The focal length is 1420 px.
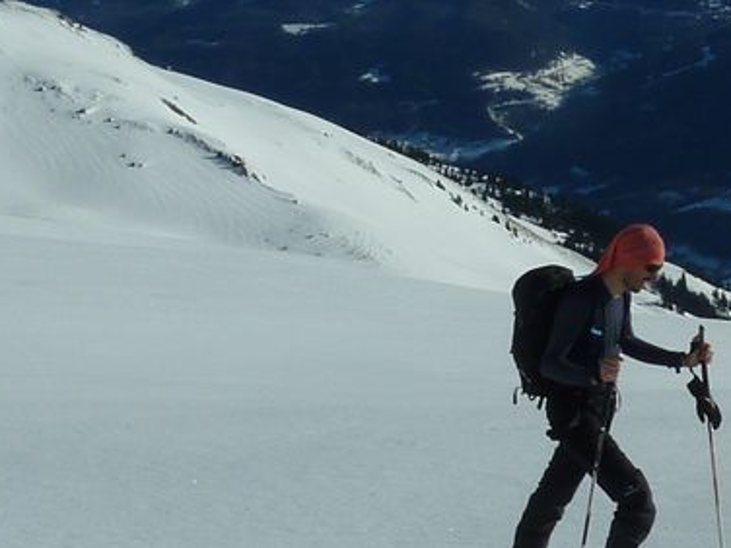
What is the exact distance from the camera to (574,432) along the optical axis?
383 inches

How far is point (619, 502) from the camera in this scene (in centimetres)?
986

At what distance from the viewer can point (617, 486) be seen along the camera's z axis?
9822 mm

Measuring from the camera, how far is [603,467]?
9848mm

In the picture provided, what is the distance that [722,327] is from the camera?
44604 mm

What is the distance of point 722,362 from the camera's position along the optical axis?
30.9 metres

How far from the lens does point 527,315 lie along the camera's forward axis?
9.66 metres

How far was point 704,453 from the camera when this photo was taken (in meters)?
16.8
